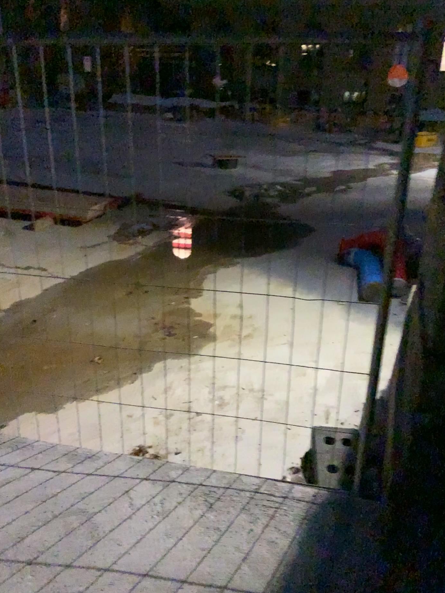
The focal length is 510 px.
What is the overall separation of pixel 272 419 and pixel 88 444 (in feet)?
3.37

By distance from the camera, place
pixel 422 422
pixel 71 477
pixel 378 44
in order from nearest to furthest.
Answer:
pixel 378 44 < pixel 422 422 < pixel 71 477

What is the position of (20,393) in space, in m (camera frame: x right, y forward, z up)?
(-1.27, 3.26, -0.61)

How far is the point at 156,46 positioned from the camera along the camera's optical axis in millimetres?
1754

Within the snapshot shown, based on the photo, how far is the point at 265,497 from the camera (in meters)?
2.04

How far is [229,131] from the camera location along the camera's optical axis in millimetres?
1807

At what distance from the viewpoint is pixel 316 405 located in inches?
123

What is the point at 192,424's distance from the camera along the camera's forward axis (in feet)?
9.42

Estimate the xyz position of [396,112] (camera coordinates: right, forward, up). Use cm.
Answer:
(56, 166, 60)

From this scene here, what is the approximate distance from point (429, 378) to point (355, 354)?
1.75m

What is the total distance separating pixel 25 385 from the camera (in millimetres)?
3333

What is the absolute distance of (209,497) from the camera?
2.04 metres

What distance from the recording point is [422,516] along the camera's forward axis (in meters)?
1.95

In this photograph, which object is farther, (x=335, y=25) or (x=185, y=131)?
(x=185, y=131)

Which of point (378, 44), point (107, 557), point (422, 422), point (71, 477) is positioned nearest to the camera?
point (378, 44)

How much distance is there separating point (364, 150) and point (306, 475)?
4.62 ft

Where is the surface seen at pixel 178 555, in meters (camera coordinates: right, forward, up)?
(-0.15, 1.78, -0.89)

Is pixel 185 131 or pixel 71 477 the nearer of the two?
pixel 185 131

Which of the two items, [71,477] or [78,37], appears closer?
[78,37]

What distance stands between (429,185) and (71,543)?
6.00ft

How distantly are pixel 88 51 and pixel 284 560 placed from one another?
1.88 metres

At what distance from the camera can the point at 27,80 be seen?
74.6 inches

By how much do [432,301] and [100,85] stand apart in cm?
144
